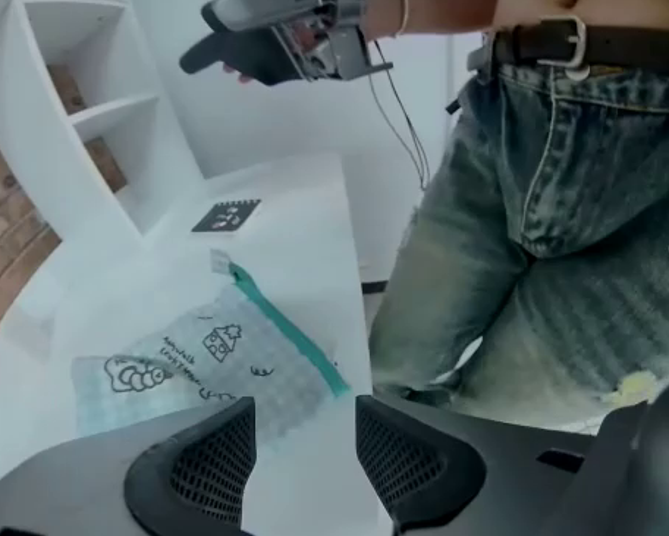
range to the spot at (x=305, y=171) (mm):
420
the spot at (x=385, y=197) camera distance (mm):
758
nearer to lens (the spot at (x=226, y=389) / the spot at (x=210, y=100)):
spot at (x=226, y=389)
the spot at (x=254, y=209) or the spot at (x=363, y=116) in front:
spot at (x=254, y=209)
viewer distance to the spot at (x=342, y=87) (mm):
535
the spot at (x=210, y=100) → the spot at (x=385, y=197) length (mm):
635
